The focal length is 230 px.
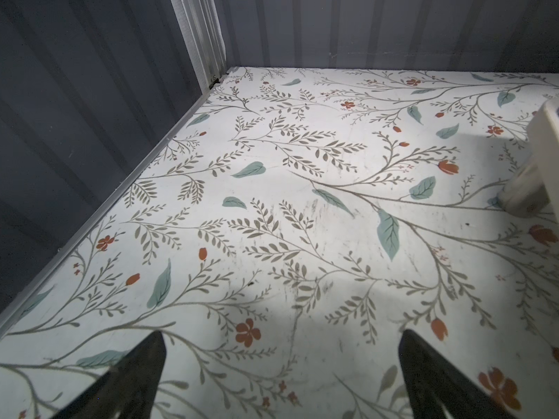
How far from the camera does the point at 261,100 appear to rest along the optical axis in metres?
0.30

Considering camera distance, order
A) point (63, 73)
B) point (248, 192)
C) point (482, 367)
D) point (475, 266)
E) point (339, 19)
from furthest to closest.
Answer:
1. point (339, 19)
2. point (63, 73)
3. point (248, 192)
4. point (475, 266)
5. point (482, 367)

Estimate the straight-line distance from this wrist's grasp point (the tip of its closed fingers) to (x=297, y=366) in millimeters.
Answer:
44

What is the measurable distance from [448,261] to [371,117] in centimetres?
16.2

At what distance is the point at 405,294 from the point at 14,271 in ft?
1.09

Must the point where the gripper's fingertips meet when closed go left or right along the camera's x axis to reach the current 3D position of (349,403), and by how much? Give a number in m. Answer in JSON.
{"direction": "right", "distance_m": 0.034}

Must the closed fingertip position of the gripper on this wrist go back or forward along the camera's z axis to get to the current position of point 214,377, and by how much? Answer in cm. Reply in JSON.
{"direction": "forward", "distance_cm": 3.3}

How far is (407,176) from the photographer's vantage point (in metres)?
0.20

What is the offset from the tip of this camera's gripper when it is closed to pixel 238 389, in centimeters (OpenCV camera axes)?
(-2.1, 3.7, 2.9)

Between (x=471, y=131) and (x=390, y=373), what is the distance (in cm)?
22.2

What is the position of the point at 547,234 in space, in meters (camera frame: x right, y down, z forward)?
(0.178, 0.016, 0.154)

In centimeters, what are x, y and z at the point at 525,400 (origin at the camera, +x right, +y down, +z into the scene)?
(11.5, 8.3, 10.8)

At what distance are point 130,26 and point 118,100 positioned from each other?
0.09 metres

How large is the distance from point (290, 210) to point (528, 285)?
154 mm

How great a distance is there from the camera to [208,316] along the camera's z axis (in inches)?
5.78

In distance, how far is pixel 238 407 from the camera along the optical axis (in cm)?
11.8

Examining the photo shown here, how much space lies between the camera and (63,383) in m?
0.13

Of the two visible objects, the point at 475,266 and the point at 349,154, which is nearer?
the point at 475,266

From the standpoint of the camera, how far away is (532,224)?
160mm

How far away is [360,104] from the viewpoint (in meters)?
0.27

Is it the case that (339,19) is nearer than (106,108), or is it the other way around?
(106,108)

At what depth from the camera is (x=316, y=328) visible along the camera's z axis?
136mm

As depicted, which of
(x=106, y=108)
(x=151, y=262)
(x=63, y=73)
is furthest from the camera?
(x=106, y=108)

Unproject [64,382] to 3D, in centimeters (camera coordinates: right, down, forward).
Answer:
(-12.1, 9.1, 13.4)

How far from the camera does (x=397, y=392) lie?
11.5 cm

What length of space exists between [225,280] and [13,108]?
0.766ft

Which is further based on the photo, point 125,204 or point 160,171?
point 160,171
